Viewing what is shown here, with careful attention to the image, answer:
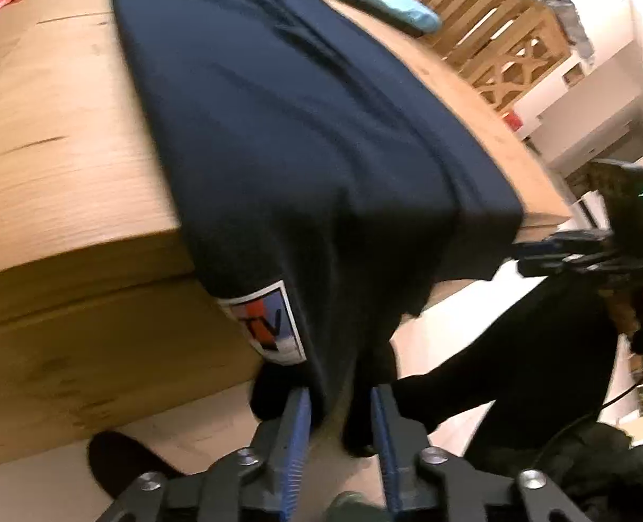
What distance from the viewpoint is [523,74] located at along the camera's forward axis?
618mm

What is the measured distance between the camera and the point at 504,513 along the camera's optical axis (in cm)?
5.2

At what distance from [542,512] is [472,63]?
0.846 meters

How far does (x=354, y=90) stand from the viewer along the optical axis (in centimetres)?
20.5

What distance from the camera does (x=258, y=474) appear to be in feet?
0.221

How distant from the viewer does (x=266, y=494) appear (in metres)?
0.061

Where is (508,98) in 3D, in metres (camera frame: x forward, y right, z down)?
(0.709, 0.492, -0.467)

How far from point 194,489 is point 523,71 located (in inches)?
36.94

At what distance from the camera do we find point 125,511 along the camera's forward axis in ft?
0.156

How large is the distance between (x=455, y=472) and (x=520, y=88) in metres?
0.944

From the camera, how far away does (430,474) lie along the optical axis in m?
0.064

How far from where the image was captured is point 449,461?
6.6 centimetres

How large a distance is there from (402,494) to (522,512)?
31 millimetres

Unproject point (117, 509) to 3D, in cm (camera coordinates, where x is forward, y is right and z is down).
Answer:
(4.8, -4.9, 5.4)

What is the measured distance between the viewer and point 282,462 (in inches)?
2.80

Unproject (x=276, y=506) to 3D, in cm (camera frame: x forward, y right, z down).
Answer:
(5.7, -1.1, 5.4)

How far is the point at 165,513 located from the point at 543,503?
8.9 centimetres
